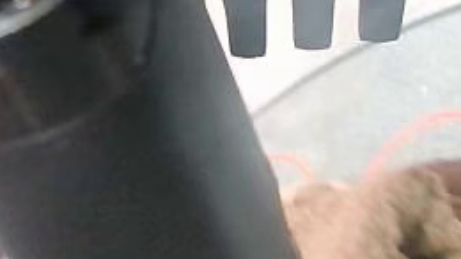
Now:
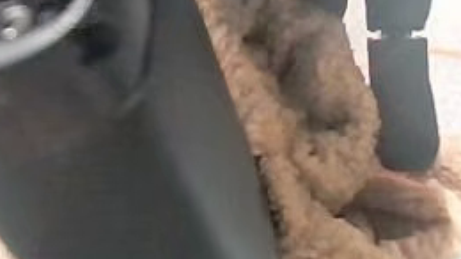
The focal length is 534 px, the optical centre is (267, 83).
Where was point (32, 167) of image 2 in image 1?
on the gripper
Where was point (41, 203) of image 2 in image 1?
on the gripper
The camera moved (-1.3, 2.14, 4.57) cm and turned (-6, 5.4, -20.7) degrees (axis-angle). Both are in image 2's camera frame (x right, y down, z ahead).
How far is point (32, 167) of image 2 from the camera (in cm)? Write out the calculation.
Same point in image 1: it moves with the camera, so can't triangulate
Depth by eye ≈ 5.7 cm
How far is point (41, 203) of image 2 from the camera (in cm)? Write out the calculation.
Same point in image 1: it moves with the camera, so can't triangulate
Depth by eye ≈ 6.0 cm
